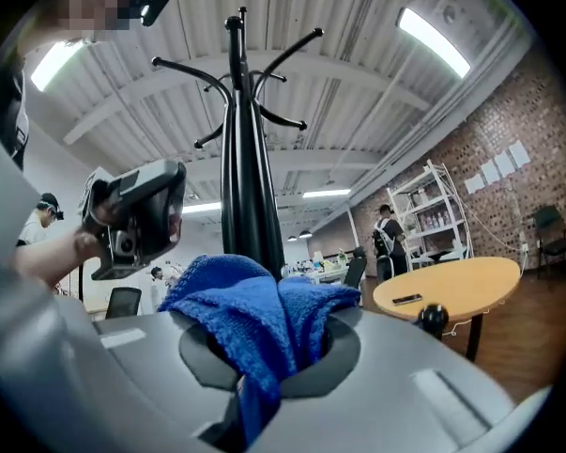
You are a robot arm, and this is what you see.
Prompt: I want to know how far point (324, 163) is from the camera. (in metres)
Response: 2.62

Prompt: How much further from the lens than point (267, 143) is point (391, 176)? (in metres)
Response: 0.65

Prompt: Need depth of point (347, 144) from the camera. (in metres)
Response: 2.60

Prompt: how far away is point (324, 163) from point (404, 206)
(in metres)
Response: 2.19

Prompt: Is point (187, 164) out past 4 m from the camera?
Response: No.

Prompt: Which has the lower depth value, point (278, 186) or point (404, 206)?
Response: point (404, 206)

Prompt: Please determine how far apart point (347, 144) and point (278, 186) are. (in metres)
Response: 2.11

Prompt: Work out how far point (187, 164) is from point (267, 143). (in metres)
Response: 1.58

